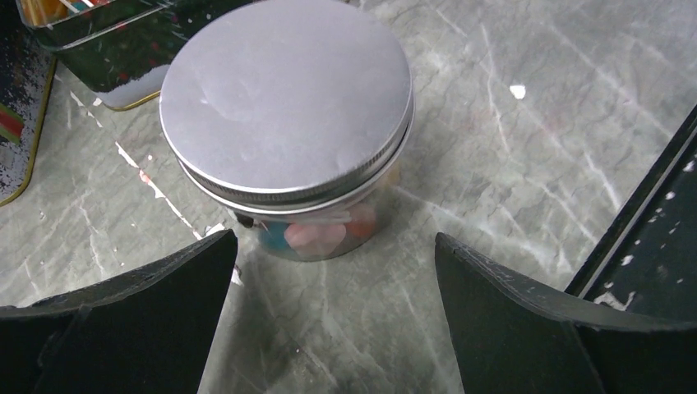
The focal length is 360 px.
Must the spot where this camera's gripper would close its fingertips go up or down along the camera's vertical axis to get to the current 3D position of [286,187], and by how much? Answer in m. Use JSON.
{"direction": "up", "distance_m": 0.021}

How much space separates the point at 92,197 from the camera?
7.14 inches

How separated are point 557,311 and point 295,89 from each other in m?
0.092

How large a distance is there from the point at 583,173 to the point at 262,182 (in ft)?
0.501

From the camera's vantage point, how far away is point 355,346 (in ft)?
0.463

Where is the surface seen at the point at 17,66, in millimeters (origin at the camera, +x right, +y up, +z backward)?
(-185, 74, -197)

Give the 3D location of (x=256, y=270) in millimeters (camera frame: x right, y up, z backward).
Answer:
(-40, -32, -158)

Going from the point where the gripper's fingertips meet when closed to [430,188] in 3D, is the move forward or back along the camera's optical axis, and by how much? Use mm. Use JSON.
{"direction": "forward", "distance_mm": 20}

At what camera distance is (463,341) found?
111 mm

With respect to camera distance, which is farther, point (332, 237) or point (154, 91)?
point (154, 91)

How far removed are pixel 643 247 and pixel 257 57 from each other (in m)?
0.173

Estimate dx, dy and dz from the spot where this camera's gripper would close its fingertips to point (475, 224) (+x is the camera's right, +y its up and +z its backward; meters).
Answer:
(0.064, 0.006, -0.011)

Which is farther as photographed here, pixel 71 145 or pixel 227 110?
pixel 71 145

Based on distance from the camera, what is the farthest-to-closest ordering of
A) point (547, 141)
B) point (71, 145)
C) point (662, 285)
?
1. point (71, 145)
2. point (547, 141)
3. point (662, 285)

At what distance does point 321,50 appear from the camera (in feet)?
0.389

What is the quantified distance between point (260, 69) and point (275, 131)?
0.027 meters

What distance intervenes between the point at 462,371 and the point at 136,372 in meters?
0.092

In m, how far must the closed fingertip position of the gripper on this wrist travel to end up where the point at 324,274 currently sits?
0.017

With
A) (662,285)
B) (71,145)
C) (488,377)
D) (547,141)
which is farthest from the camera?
(71,145)

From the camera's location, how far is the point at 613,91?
0.188m

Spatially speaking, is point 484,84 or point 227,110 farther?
point 484,84

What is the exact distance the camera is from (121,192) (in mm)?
181

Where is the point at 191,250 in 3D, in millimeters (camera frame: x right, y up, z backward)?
(-51, -17, -115)

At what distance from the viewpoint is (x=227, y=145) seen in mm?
104

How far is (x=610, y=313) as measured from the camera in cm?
7.0

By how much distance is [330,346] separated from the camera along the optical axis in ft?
0.465
